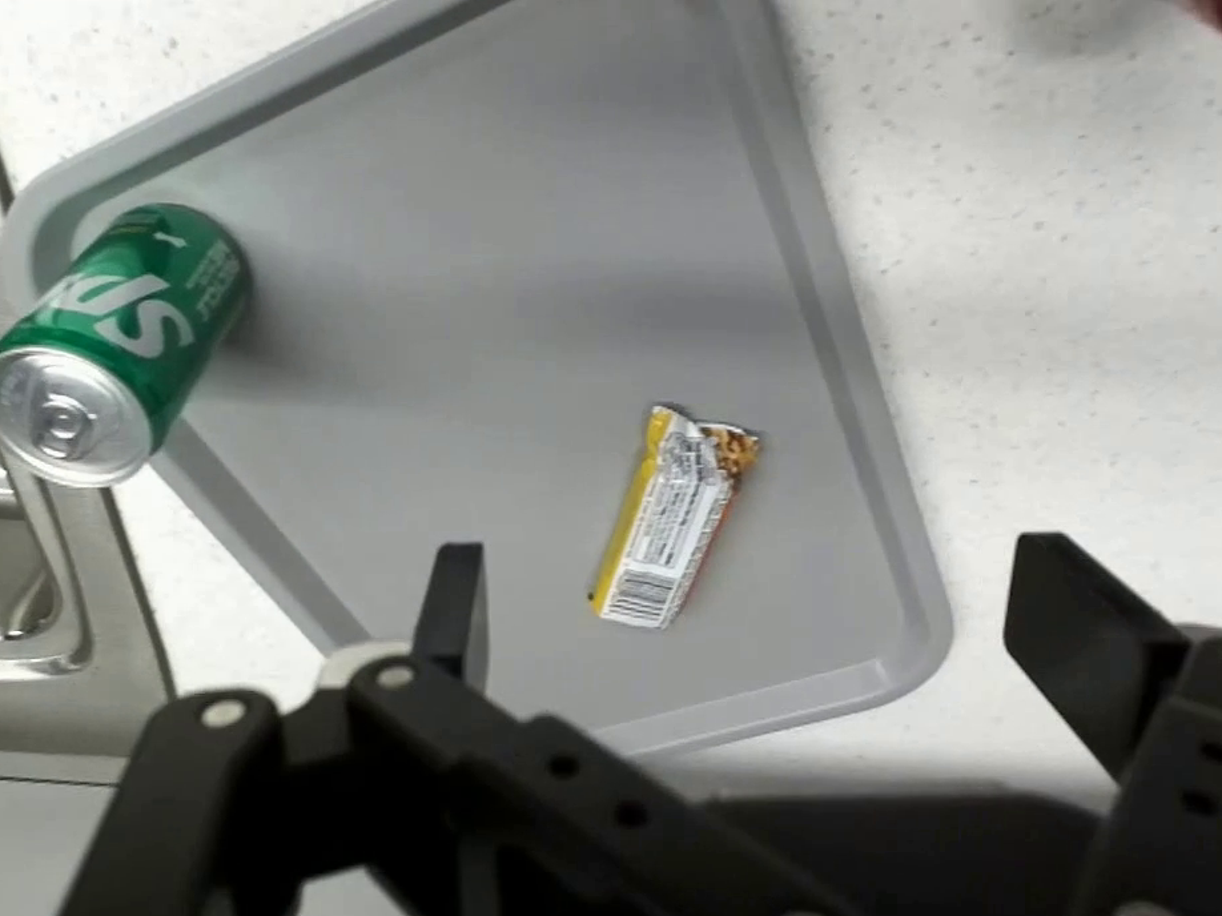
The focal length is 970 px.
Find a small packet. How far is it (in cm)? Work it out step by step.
Position in the image: (700, 453)
Edge pixels: (622, 507), (713, 537)
Apparent size = √((713 - 622)² + (537 - 507)²) = 96 px
Physical size ≈ 4.2 cm
Depth = focal length · physical size / apparent size = 970 · 4.2 / 96 = 42.4 cm
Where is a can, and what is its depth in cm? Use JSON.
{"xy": [92, 373], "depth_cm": 29.5}
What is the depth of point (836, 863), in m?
0.085
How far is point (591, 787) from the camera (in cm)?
8.7
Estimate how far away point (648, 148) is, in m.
0.350
